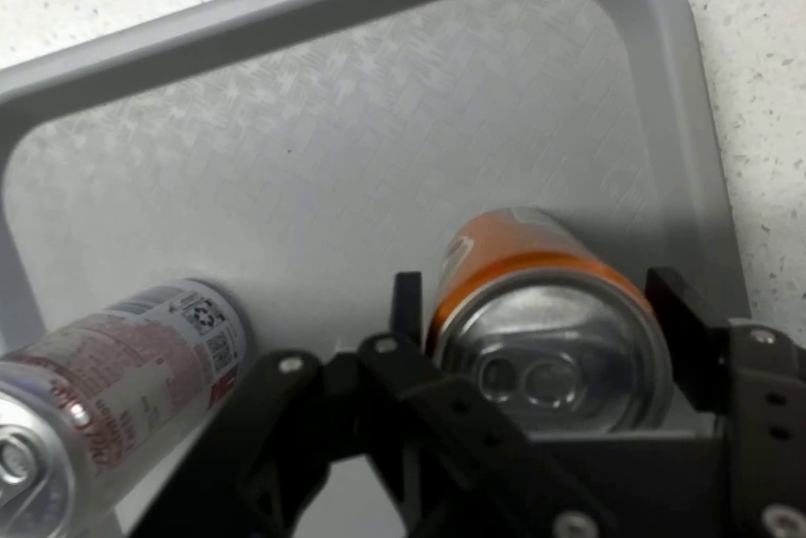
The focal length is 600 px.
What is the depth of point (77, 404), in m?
0.162
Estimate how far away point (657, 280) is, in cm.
15.6
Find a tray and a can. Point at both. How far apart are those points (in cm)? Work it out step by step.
Tray: at (260, 145), depth: about 23.8 cm
Can: at (32, 441), depth: about 15.2 cm
Difference in the image plane: about 9.6 cm
Depth difference = 23.8 - 15.2 = 8.6 cm
Distance = sqrt(difference in the image plane^2 + depth difference^2) = sqrt(9.6^2 + 8.6^2) = 12.9 cm
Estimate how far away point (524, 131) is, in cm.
22.6
